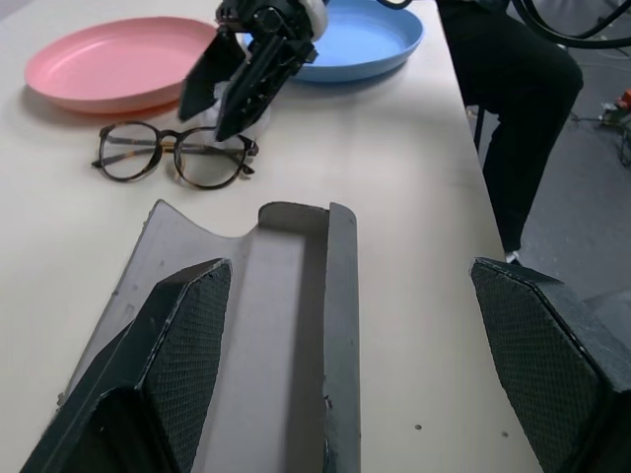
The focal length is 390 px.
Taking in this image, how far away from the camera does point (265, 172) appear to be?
29.0cm

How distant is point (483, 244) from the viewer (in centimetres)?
23.8

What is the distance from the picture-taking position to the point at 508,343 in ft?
0.27

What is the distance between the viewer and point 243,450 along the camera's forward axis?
16.2cm

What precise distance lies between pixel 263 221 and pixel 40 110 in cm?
28.5

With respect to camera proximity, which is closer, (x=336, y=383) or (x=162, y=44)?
(x=336, y=383)

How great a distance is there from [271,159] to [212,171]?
4.6 cm

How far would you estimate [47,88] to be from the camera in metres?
0.36

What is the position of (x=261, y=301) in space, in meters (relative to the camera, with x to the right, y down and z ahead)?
(-0.029, 0.034, 0.212)

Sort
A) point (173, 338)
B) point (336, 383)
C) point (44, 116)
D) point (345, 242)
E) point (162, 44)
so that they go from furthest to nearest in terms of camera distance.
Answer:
point (162, 44), point (44, 116), point (345, 242), point (336, 383), point (173, 338)

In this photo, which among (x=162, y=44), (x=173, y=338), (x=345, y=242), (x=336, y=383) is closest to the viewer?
(x=173, y=338)

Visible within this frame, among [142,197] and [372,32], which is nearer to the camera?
[142,197]

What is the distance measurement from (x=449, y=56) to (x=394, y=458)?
16.04 inches

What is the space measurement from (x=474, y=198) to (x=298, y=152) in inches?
5.34

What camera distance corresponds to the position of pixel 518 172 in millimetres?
913

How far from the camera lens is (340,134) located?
323 millimetres

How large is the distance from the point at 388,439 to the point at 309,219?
0.12 m

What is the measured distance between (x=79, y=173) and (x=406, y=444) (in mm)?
292

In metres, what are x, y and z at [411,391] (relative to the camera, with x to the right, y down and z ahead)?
(0.044, 0.070, 0.177)

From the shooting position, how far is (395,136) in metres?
0.32

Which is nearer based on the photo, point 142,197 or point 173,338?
point 173,338

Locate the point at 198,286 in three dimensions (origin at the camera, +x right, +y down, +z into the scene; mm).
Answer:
(-24, 10, 80)

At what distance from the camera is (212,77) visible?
29.4cm
